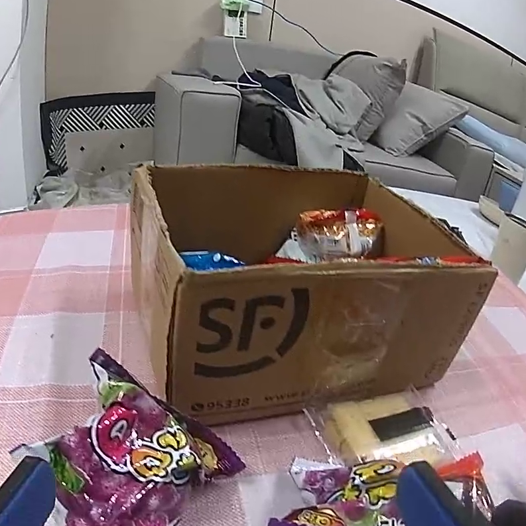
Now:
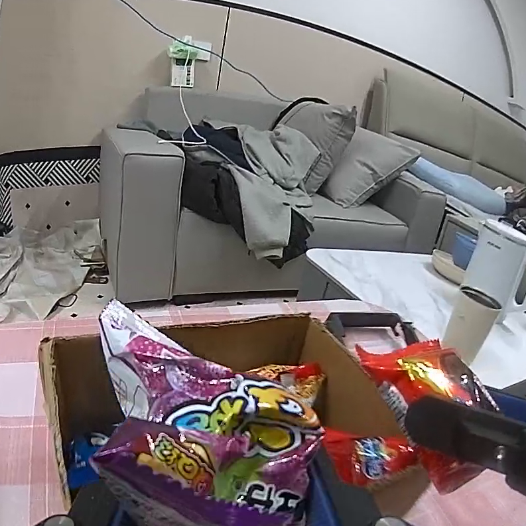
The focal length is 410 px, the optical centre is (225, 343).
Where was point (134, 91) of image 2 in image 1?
[188, 40]
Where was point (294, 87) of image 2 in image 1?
[345, 42]
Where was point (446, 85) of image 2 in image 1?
[495, 49]
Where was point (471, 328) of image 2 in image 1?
[515, 252]
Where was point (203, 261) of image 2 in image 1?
hidden
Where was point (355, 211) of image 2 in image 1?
[405, 160]
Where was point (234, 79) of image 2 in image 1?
[286, 32]
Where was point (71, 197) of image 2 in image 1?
[126, 140]
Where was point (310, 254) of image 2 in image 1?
hidden
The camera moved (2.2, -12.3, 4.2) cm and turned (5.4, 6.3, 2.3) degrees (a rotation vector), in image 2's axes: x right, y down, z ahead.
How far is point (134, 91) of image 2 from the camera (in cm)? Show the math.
In image 1: (188, 40)
Lens distortion: too large to triangulate
Depth ≈ 197.8 cm
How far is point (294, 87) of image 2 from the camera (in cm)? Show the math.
In image 1: (345, 42)
Lens distortion: too large to triangulate
Depth ≈ 223.1 cm
